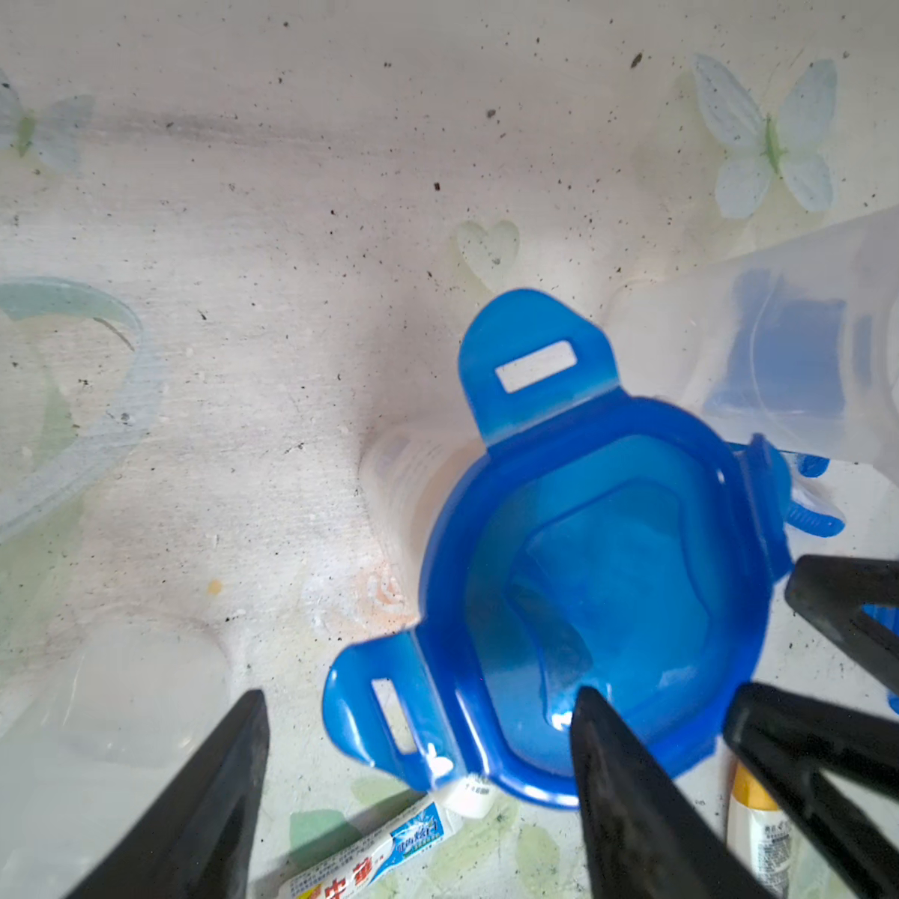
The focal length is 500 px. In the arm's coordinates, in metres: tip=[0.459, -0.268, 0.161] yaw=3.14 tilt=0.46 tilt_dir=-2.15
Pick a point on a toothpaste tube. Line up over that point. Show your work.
Toothpaste tube: pixel (375, 849)
Spot straight below the gripper: (420, 706)
Offset right in the image ≈ 0.010 m (as if seen from straight overhead; perspective puts the point's pixel left of the landing spot)
Offset up in the image ≈ -0.147 m
Image right, in the arm's axes = (cos(yaw), sin(yaw)) = (cos(3.14), sin(3.14)) = (-1.000, 0.002)
Image up, in the arm's axes = (-sin(yaw), cos(yaw)) = (-0.002, -1.000)
Move = offset right * image right + offset up * image up = 0.010 * (-1.000, 0.002) + (-0.147) * (-0.002, -1.000) = (-0.010, 0.147) m
Goal = tip + move = (0.459, -0.268) + (-0.010, 0.147) = (0.449, -0.121) m
Length of the move = sqrt((-0.010)^2 + 0.147^2) = 0.147 m
Lined up already (within 0.02 m)? 0.147 >= 0.02, so no
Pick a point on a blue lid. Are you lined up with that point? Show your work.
Blue lid: pixel (595, 592)
Spot straight below the gripper: (420, 706)
Offset right in the image ≈ 0.040 m
Offset up in the image ≈ 0.017 m
Image right, in the arm's axes = (cos(yaw), sin(yaw)) = (cos(3.14), sin(3.14)) = (-1.000, 0.002)
Image up, in the arm's axes = (-sin(yaw), cos(yaw)) = (-0.002, -1.000)
Move = offset right * image right + offset up * image up = 0.040 * (-1.000, 0.002) + 0.017 * (-0.002, -1.000) = (-0.040, -0.017) m
Goal = tip + move = (0.459, -0.268) + (-0.040, -0.017) = (0.419, -0.285) m
Length of the move = sqrt((-0.040)^2 + (-0.017)^2) = 0.043 m
Lined up (within 0.02 m)? 0.043 >= 0.02, so no
